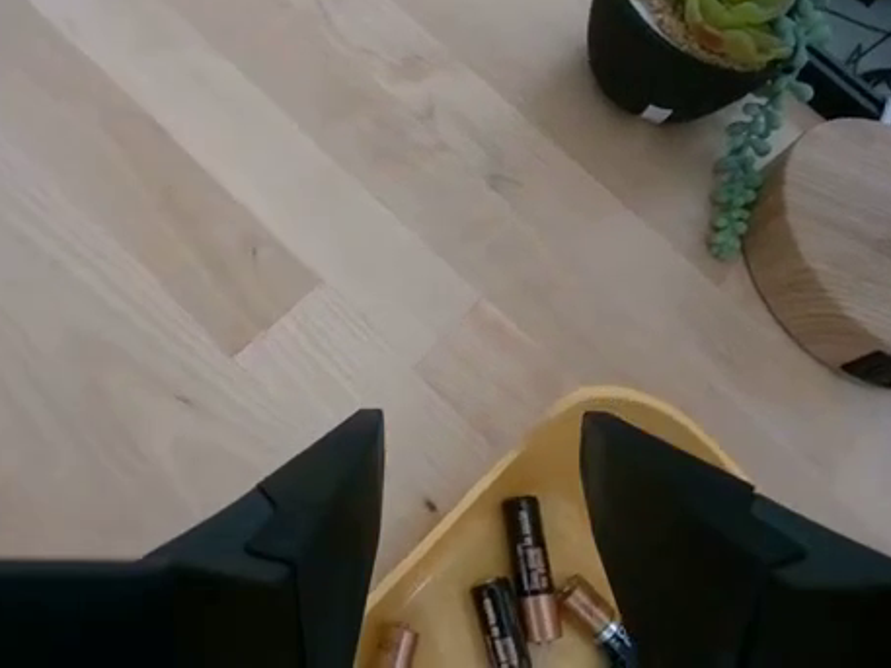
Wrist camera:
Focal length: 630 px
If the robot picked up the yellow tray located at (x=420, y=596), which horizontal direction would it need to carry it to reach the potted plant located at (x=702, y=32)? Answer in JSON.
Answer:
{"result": "right"}
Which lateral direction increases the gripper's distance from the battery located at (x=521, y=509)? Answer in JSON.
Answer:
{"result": "left"}
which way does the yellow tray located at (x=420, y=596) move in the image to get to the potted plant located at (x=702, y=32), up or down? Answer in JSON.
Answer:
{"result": "up"}
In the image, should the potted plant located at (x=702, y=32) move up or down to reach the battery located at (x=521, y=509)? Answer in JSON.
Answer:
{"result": "down"}
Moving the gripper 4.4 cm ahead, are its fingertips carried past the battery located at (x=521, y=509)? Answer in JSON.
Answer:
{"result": false}
